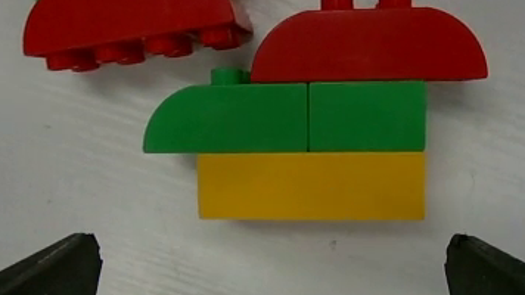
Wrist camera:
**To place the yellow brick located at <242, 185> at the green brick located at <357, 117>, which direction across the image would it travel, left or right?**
Right

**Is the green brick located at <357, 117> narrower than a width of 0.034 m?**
Yes

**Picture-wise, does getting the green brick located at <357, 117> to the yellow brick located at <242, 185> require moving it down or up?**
Down

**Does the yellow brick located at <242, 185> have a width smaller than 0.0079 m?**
No

